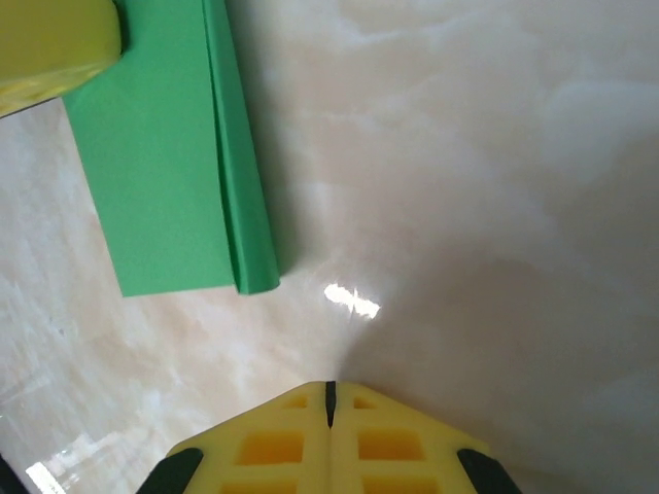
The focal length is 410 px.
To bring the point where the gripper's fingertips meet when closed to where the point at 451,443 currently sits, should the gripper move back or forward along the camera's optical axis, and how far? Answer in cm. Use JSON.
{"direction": "back", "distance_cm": 2.8}

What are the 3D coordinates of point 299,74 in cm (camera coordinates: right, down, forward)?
(-0.6, -3.6, 8.2)

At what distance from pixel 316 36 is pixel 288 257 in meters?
0.05

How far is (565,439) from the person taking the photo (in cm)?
6.9

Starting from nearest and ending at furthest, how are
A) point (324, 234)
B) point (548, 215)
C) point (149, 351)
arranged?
point (548, 215) < point (324, 234) < point (149, 351)

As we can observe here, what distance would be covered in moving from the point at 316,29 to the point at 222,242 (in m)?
0.05

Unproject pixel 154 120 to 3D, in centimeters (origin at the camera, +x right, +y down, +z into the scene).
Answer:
(-4.6, -3.4, 10.5)

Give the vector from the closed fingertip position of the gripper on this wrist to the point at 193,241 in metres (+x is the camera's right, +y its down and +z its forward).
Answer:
(-0.037, -0.038, 0.016)

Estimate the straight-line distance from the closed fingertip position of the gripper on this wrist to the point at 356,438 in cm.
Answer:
2.6

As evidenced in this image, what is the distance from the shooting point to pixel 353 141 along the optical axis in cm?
7.9

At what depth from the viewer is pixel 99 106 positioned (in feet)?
0.38

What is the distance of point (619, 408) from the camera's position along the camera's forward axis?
63mm

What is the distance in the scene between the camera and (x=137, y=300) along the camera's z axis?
0.457 ft

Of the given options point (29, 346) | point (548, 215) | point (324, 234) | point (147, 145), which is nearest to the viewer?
point (548, 215)

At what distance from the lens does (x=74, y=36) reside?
0.313 feet

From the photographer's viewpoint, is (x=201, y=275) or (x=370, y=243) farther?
(x=201, y=275)

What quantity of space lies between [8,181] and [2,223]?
2.9 centimetres

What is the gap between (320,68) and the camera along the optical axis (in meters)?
0.08

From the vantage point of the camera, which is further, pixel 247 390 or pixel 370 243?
pixel 247 390

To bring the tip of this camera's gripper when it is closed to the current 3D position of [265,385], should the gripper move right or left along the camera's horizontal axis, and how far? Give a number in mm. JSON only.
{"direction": "left", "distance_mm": 18}

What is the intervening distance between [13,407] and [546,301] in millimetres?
321

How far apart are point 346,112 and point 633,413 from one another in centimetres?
7.0

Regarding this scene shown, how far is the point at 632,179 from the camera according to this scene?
0.183ft

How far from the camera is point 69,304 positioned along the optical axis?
6.77 inches

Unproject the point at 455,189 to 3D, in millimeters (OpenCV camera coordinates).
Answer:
(22, -11, 70)

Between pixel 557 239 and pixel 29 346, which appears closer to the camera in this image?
pixel 557 239
